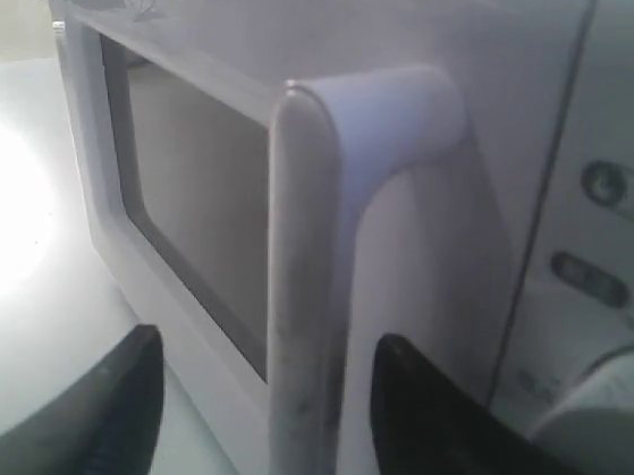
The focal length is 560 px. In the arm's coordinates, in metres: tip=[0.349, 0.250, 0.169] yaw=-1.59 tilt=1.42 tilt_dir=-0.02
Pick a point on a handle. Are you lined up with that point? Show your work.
Handle: at (305, 316)
Going straight down, the gripper lands at: (266, 373)
Error right in the picture ≈ 0.008 m
Error up in the picture ≈ -0.003 m
Picture right, in the arm's axes = (cos(yaw), sin(yaw)) = (cos(-1.59), sin(-1.59)) = (-0.019, -1.000)
Picture up, in the arm's axes = (-sin(yaw), cos(yaw)) = (1.000, -0.019)
Move = error right × picture right + error up × picture up = 0.008 × (-0.019, -1.000) + (-0.003) × (1.000, -0.019) = (-0.003, -0.008) m
Target = tip + move = (0.349, 0.250) + (-0.003, -0.008) = (0.346, 0.242) m
Distance to move = √((-0.003)² + (-0.008)²) = 0.009 m
Lined up (within 0.02 m)? 0.009 < 0.02, so yes
